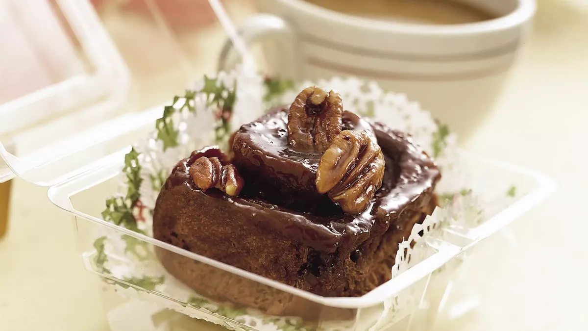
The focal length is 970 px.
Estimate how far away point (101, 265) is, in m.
0.318
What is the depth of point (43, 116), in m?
0.391
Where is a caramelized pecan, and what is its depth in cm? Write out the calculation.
Pixel: (351, 170)
Edge pixels: (344, 211), (357, 132)
Span in pixels = sqrt((357 - 344)^2 + (211 - 132)^2) = 80 px
Physical span: about 2.5 cm
Depth = focal length * physical span / span in pixels = 970 * 2.5 / 80 = 30.3 cm
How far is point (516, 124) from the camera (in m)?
0.519
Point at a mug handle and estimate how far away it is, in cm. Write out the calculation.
Pixel: (259, 33)
Edge pixels: (224, 43), (295, 43)
Span in pixels = 295 - 224 = 71 px
Physical span: about 3.0 cm
Depth = focal length * physical span / span in pixels = 970 * 3.0 / 71 = 41.0 cm
